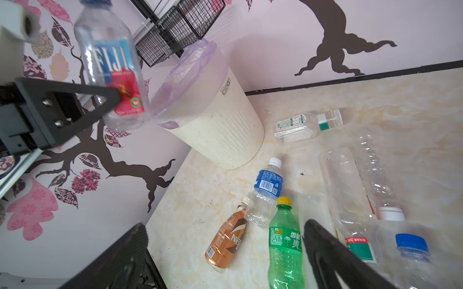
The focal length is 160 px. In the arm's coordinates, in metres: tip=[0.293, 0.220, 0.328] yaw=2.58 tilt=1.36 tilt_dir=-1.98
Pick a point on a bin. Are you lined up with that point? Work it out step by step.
Bin: pixel (225, 125)
Spot straight below the gripper: below the picture
Gap right in the picture ≈ -0.088 m
Gap up in the picture ≈ 0.299 m
Picture right, in the arm's axes = (cos(yaw), sin(yaw)) = (cos(2.58), sin(2.58)) = (-0.846, 0.533)
Picture up, in the arm's axes = (-sin(yaw), cos(yaw)) = (-0.533, -0.846)
Move = gap right · picture right + gap up · picture up = -0.088 · (-0.846, 0.533) + 0.299 · (-0.533, -0.846) = (-0.085, -0.300) m
Target = tip + move = (0.293, 0.220) + (-0.085, -0.300) = (0.208, -0.080) m
Length of the move = √((-0.085)² + (-0.300)²) = 0.312 m
Lined up (within 0.02 m)? 0.312 ≥ 0.02, so no
